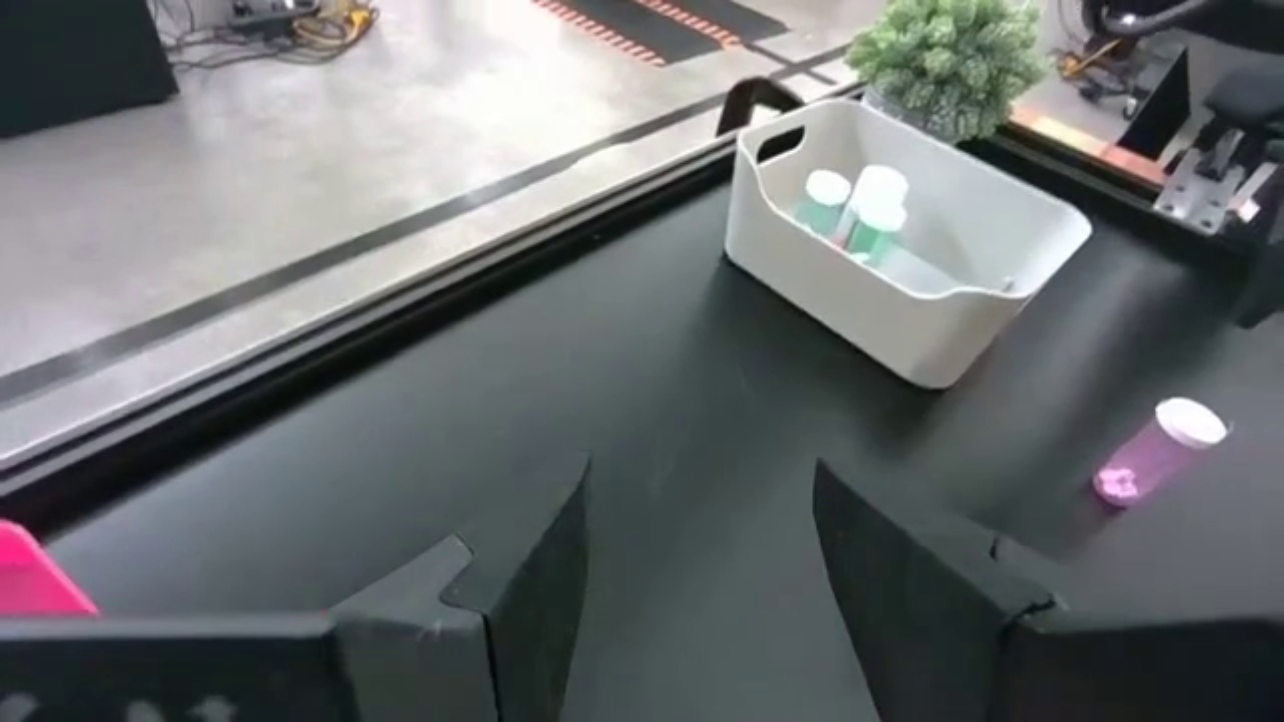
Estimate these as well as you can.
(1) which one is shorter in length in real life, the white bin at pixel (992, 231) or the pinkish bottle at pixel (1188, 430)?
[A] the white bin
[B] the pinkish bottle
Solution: B
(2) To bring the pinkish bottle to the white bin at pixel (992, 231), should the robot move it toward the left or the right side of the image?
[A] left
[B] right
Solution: A
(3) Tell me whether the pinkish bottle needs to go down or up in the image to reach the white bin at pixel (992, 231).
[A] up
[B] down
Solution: A
